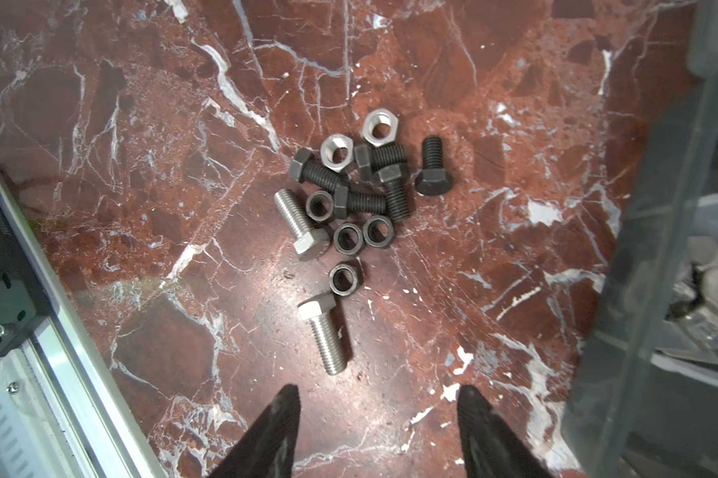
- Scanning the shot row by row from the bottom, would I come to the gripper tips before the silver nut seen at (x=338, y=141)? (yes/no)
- Yes.
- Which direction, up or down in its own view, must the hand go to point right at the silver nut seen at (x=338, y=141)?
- Looks like up.
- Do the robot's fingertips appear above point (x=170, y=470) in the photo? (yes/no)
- Yes.
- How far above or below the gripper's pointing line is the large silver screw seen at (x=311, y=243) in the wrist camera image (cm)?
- The large silver screw seen at (x=311, y=243) is 0.7cm up.
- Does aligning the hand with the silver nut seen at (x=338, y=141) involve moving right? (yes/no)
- no
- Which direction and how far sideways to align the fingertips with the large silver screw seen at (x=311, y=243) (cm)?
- Looks like 4.0cm to the left.
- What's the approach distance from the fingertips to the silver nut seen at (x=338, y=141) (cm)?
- 13.9cm forward.
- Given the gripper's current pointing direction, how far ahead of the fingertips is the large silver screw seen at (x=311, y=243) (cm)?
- The large silver screw seen at (x=311, y=243): 9.7cm.
